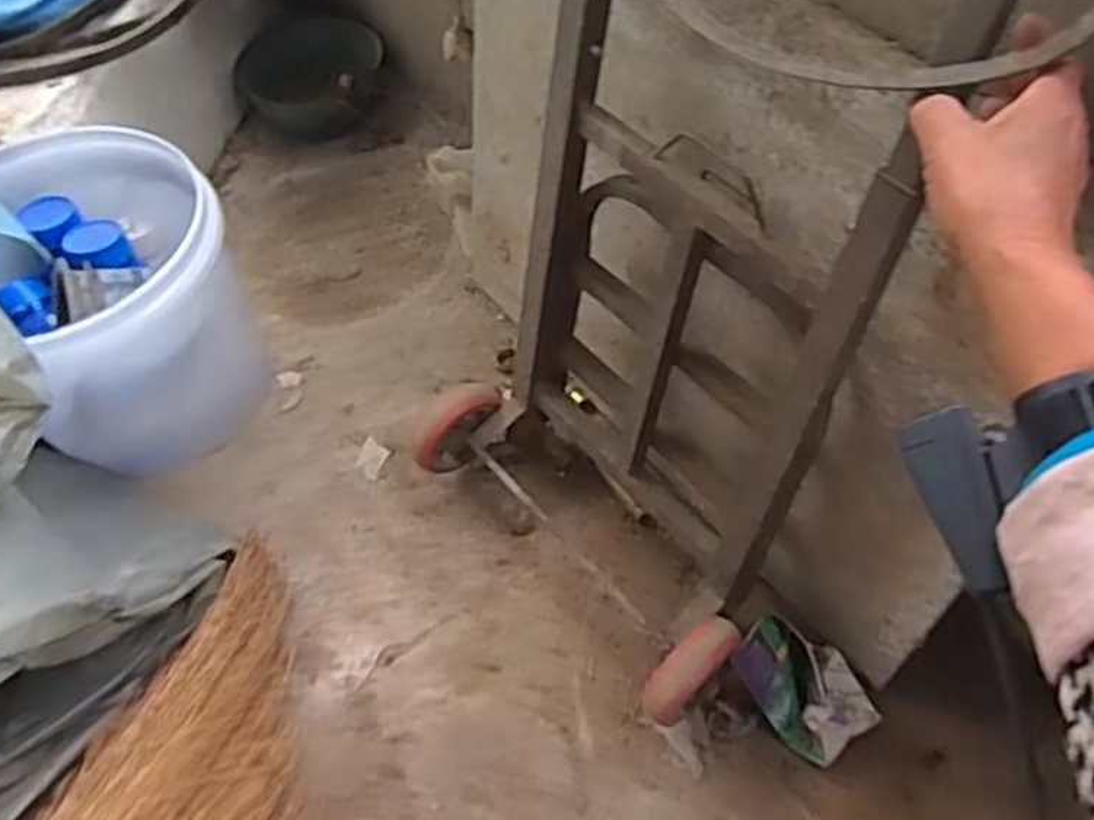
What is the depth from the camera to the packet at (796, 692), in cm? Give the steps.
Opposite edges: (750, 627), (848, 747)
Real size across the line of sight ≈ 12.8 cm
Apparent size = sqrt((848 - 750)^2 + (747 - 627)^2) = 155 px
Focal length ≈ 880 px
Distance from the camera = focal length * real size / apparent size = 880 * 12.8 / 155 = 72.7 cm
